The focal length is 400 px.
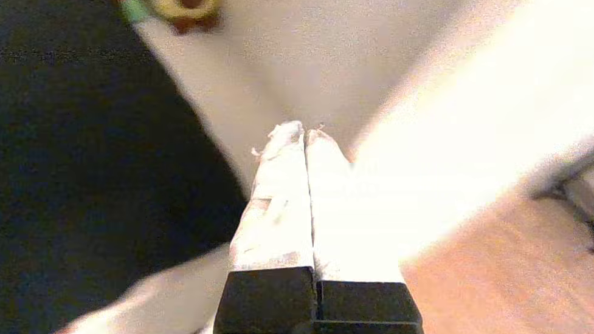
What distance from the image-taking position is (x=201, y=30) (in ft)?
2.13

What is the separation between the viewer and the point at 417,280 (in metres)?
1.28

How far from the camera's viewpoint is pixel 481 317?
126.8cm

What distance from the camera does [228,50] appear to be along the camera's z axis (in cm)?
64.2

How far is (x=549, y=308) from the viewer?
54.23 inches

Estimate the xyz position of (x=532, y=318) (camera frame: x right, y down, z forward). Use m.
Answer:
(0.749, 0.484, 1.330)

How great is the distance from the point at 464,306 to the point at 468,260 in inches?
7.70

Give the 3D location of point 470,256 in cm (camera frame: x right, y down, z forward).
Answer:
(60.1, 31.1, 143.0)

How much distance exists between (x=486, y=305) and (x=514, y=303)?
0.11 m

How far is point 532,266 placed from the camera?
1473 millimetres

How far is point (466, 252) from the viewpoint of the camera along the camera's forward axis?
1.44 metres

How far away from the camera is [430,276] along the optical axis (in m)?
1.33

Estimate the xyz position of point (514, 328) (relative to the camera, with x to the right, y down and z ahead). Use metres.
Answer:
(0.669, 0.498, 1.281)

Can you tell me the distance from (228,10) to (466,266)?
119.4 cm

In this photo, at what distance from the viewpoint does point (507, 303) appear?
4.389 feet
